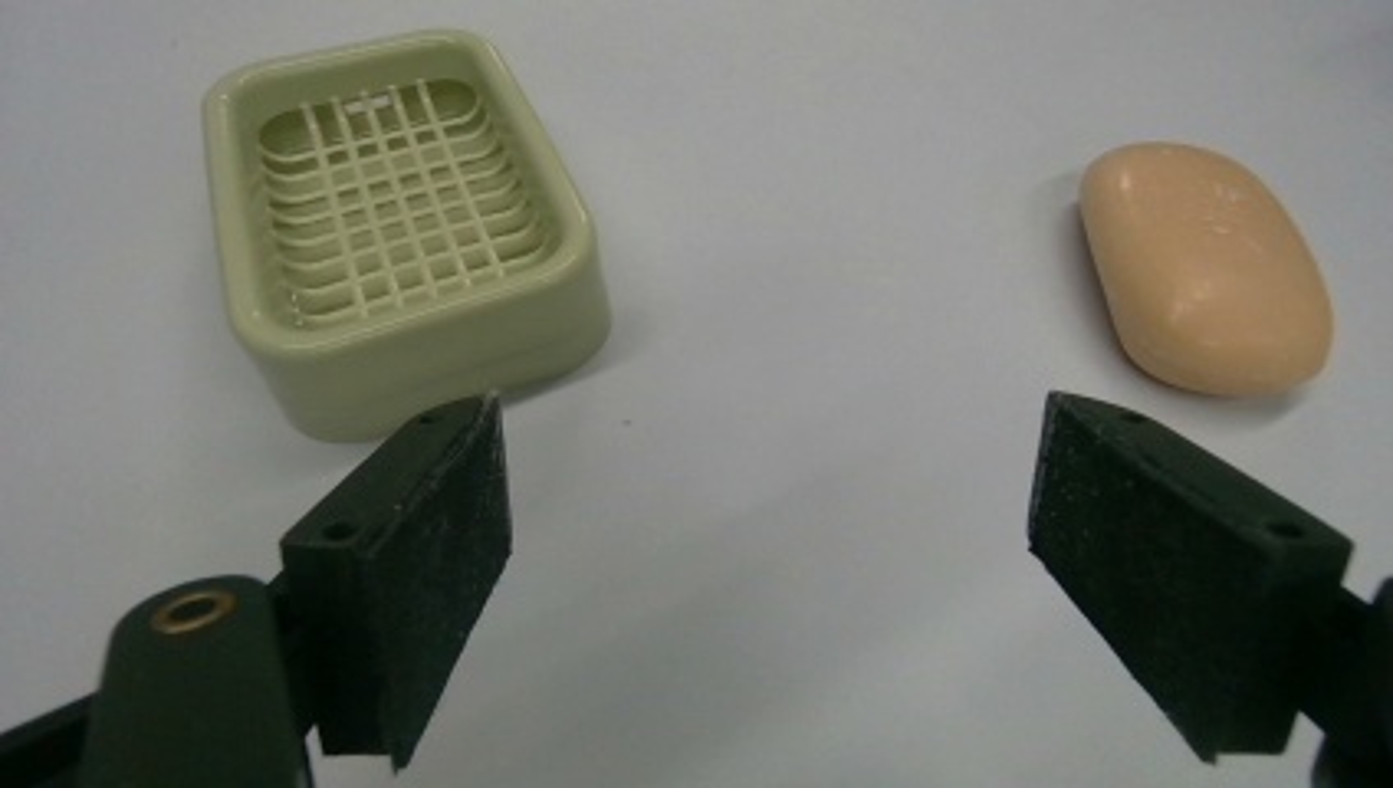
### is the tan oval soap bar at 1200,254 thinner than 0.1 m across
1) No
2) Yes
2)

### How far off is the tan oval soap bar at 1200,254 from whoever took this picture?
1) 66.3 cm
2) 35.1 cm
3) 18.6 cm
3)

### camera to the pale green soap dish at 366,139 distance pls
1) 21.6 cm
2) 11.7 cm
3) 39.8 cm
1)

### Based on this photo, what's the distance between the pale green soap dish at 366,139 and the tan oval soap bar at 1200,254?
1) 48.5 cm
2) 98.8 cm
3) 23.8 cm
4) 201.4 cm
3)

